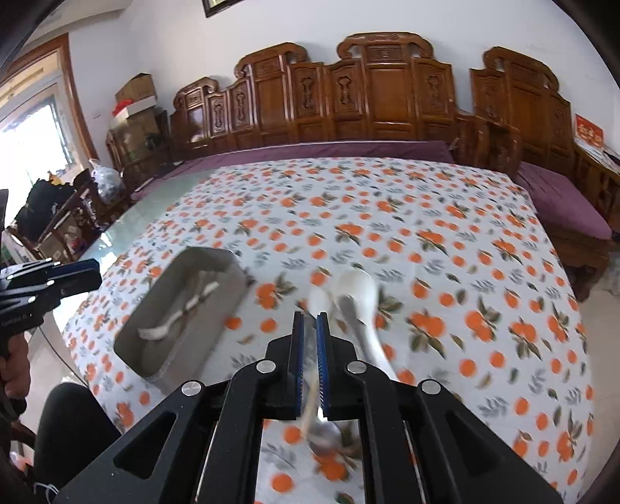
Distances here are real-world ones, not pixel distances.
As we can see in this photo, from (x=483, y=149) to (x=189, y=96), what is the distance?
6.493 feet

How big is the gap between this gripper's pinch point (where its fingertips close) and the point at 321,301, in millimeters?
158

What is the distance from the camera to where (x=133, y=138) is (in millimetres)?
1401

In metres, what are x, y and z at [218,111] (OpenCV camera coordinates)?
(-0.659, -1.090, 1.401)

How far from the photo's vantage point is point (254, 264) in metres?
0.380

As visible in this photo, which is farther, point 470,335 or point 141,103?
point 141,103

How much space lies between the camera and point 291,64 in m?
1.063

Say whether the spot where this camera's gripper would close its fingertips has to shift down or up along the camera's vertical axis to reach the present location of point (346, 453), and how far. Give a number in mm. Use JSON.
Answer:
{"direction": "down", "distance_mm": 138}

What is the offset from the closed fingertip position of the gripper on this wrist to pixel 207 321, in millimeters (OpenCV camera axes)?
(-123, 35, 133)

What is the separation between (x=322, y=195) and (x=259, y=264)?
228 mm

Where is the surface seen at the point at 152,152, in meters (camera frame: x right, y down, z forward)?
(-1.300, -0.903, 1.522)

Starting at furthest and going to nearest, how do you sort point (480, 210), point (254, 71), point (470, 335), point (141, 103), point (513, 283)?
point (141, 103), point (254, 71), point (480, 210), point (513, 283), point (470, 335)

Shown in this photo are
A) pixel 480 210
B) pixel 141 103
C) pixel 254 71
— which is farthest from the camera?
pixel 141 103

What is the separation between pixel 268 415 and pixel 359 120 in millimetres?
1364

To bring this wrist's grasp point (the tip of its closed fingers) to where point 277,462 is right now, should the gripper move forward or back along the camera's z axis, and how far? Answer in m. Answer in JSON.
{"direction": "forward", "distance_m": 0.036}

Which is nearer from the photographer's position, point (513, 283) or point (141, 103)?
point (513, 283)

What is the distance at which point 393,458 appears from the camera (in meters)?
0.040

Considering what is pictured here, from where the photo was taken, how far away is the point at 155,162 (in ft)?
5.165

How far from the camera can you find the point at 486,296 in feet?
0.821

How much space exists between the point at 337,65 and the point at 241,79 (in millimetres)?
664

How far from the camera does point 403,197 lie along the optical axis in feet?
1.485

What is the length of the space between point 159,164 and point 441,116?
81.43 inches

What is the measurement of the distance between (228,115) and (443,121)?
4.507 feet

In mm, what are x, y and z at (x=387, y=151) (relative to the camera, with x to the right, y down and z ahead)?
(360, -501, 968)

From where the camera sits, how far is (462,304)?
9.95 inches

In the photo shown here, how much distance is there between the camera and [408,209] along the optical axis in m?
0.416
